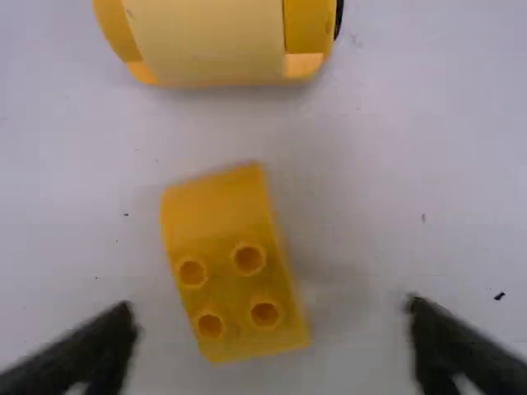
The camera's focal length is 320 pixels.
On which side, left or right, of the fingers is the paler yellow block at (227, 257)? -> left
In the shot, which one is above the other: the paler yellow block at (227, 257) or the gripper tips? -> the paler yellow block at (227, 257)
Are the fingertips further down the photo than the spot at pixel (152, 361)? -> no
